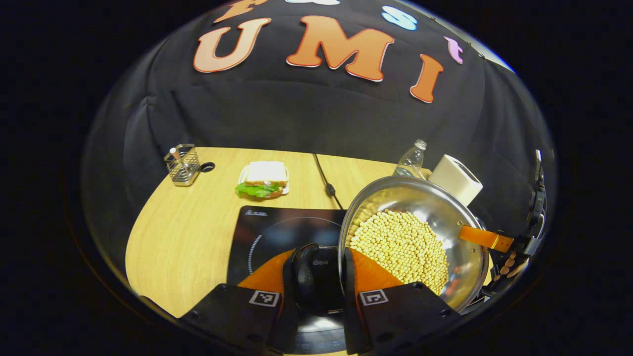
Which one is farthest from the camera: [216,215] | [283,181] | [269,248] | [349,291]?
[283,181]

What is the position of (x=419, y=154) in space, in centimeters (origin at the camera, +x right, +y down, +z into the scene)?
(27.1, -7.6, 35.1)

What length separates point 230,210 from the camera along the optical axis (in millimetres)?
325

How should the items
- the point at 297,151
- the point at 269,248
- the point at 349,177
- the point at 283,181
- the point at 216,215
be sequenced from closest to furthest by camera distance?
the point at 269,248 → the point at 216,215 → the point at 283,181 → the point at 349,177 → the point at 297,151

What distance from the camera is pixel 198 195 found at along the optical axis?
334mm

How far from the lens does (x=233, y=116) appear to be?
48.3cm

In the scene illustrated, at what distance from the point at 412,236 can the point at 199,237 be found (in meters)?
0.41

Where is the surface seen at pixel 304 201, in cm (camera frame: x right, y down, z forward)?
(-3.1, 6.3, 39.7)

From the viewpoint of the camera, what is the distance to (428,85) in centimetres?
41.2

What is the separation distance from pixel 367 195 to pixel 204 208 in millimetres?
358

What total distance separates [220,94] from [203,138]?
0.24m

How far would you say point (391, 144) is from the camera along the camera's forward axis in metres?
0.64

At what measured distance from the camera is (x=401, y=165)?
1.278ft

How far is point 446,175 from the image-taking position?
49.4cm

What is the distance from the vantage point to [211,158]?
46.7cm

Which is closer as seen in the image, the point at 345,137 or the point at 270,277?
the point at 270,277

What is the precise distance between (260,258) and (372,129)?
0.61m

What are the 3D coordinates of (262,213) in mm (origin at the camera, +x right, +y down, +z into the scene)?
(-104, 74, 284)

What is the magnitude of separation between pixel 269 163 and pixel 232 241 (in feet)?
0.93

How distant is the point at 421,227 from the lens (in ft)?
0.76

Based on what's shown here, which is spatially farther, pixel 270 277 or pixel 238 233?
pixel 238 233

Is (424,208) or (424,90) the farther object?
(424,90)

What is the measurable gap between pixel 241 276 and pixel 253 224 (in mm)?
112
